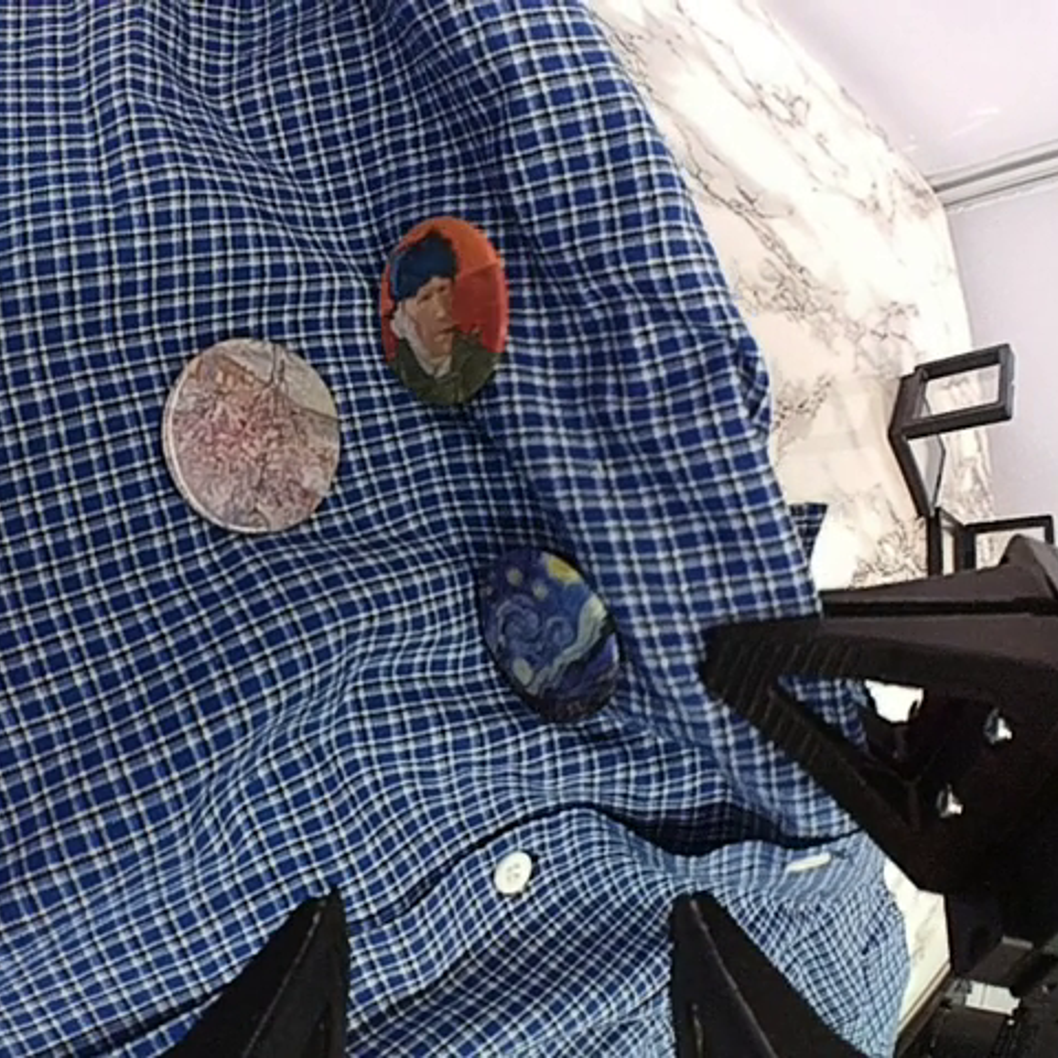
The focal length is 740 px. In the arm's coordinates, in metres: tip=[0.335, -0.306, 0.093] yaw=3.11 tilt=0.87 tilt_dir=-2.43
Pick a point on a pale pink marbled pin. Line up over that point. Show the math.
Pale pink marbled pin: at (252, 435)
Spot straight below the gripper: (267, 813)
Gap right in the picture ~ -0.005 m
Gap up in the picture ~ 0.086 m
Picture right, in the arm's axes = (cos(yaw), sin(yaw)) = (cos(3.11), sin(3.11)) = (-1.000, 0.032)
Picture up, in the arm's axes = (-sin(yaw), cos(yaw)) = (-0.032, -1.000)
Move = gap right * picture right + gap up * picture up = -0.005 * (-1.000, 0.032) + 0.086 * (-0.032, -1.000) = (0.002, -0.086) m
New position = tip + move = (0.335, -0.306) + (0.002, -0.086) = (0.337, -0.392) m
Length of the move = sqrt(0.002**2 + (-0.086)**2) = 0.086 m
Lined up before the move (within 0.02 m)? 0.086 >= 0.02, so no
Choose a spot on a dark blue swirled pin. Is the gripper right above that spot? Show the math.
Dark blue swirled pin: at (549, 633)
Spot straight below the gripper: (267, 813)
Gap right in the picture ~ 0.065 m
Gap up in the picture ~ 0.041 m
Picture right, in the arm's axes = (cos(yaw), sin(yaw)) = (cos(3.11), sin(3.11)) = (-1.000, 0.032)
Picture up, in the arm's axes = (-sin(yaw), cos(yaw)) = (-0.032, -1.000)
Move = gap right * picture right + gap up * picture up = 0.065 * (-1.000, 0.032) + 0.041 * (-0.032, -1.000) = (-0.066, -0.039) m
New position = tip + move = (0.335, -0.306) + (-0.066, -0.039) = (0.269, -0.345) m
Length of the move = sqrt((-0.066)**2 + (-0.039)**2) = 0.077 m
Lined up (within 0.02 m)? 0.077 >= 0.02, so no
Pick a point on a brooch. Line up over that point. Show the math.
Brooch: at (444, 309)
Spot straight below the gripper: (267, 813)
Gap right in the picture ~ 0.030 m
Gap up in the picture ~ 0.116 m
Picture right, in the arm's axes = (cos(yaw), sin(yaw)) = (cos(3.11), sin(3.11)) = (-1.000, 0.032)
Picture up, in the arm's axes = (-sin(yaw), cos(yaw)) = (-0.032, -1.000)
Move = gap right * picture right + gap up * picture up = 0.030 * (-1.000, 0.032) + 0.116 * (-0.032, -1.000) = (-0.034, -0.115) m
New position = tip + move = (0.335, -0.306) + (-0.034, -0.115) = (0.301, -0.421) m
Length of the move = sqrt((-0.034)**2 + (-0.115)**2) = 0.120 m
Lined up before the move (within 0.02 m)? 0.120 >= 0.02, so no
